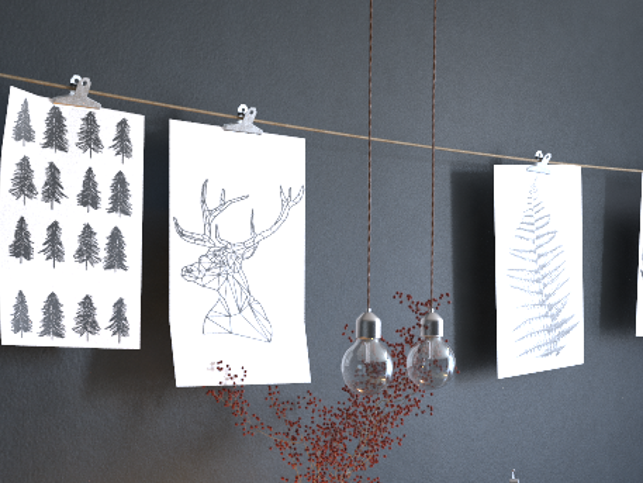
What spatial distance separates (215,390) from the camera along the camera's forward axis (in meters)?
3.23

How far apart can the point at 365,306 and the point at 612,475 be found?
1438 millimetres

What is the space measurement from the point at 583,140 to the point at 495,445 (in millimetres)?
1122

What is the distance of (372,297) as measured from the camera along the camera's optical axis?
3.66m

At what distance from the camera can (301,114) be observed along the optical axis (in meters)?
3.49

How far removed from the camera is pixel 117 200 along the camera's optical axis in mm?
2915

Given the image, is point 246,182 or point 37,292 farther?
point 246,182

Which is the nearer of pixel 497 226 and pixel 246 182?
pixel 246 182

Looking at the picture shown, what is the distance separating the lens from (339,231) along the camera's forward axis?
11.7 feet

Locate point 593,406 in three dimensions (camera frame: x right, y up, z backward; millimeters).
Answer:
(954, -582, -4448)

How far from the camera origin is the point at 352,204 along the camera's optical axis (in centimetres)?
362

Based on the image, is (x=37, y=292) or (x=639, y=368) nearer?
(x=37, y=292)

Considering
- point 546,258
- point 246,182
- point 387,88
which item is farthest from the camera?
point 546,258

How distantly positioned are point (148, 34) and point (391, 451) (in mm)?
1421

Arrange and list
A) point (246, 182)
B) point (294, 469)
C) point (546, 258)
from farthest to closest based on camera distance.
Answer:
point (546, 258) > point (294, 469) > point (246, 182)

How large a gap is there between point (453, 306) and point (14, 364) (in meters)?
1.58

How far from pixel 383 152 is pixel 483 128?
0.48m

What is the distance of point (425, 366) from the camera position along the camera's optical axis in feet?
9.25

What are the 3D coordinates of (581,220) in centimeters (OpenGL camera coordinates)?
(89, 7, -442)

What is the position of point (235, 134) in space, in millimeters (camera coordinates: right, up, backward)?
(-218, 268, -3186)

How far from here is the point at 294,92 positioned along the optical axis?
3.47 metres

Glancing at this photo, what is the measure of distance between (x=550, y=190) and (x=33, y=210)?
1.95m

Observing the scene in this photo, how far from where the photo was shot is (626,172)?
182 inches
